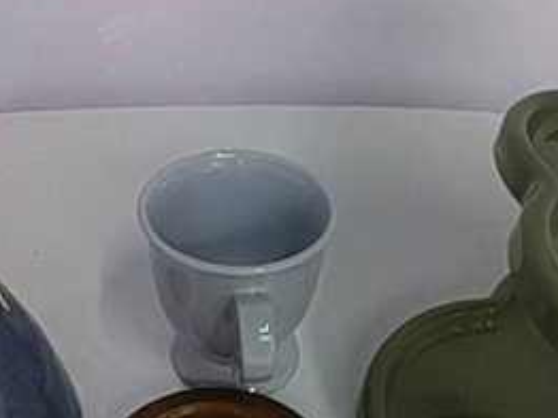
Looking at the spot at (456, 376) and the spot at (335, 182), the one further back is the spot at (335, 182).
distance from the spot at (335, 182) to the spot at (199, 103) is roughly 16.0 centimeters
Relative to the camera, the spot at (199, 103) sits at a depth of 59.9 centimeters.
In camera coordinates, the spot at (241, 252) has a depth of 35.5 centimeters.
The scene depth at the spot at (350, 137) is 55.2 centimeters.
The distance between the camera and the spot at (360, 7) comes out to 56.0 centimeters.
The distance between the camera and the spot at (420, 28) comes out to 57.4 centimeters.
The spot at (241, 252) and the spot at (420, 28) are 30.6 centimeters apart.
